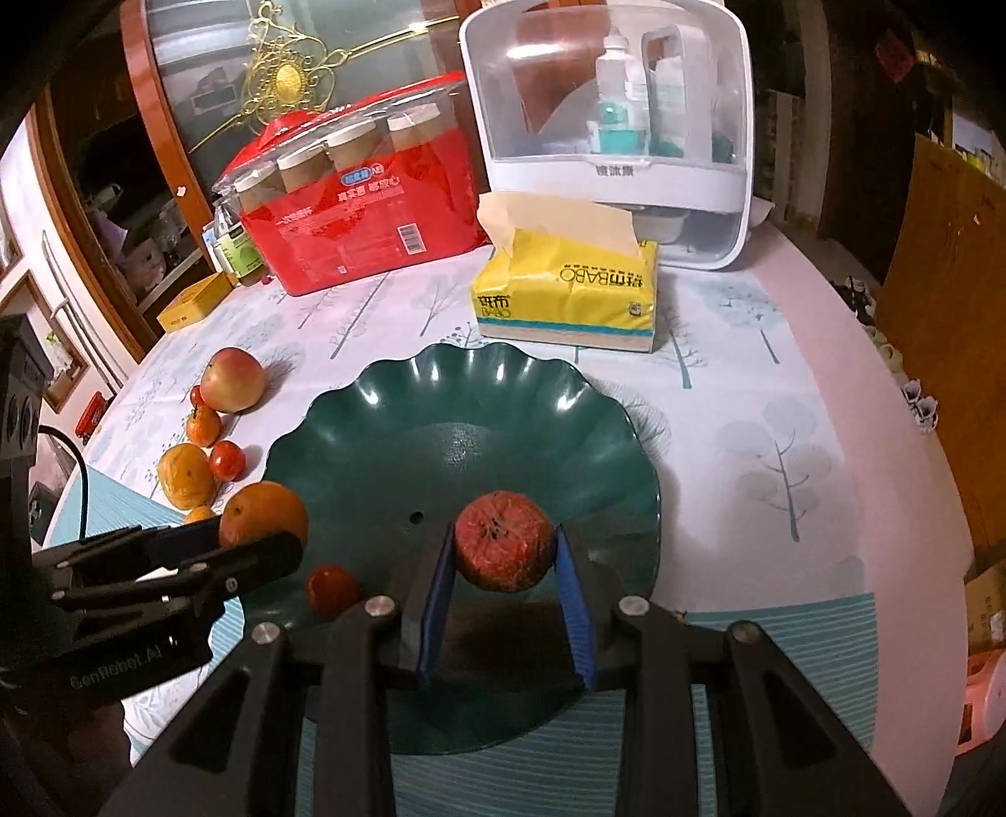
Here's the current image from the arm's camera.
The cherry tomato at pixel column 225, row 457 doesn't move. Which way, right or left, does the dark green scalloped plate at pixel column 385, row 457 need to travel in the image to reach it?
left

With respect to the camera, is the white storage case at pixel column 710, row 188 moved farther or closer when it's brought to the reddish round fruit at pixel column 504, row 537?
closer

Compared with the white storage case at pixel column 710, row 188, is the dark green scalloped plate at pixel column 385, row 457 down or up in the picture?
down

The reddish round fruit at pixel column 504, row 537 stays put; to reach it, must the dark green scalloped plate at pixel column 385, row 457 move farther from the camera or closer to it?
closer

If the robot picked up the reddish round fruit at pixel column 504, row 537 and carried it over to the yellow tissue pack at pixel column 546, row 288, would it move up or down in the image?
up

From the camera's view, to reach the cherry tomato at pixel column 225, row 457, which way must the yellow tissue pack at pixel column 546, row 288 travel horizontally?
left

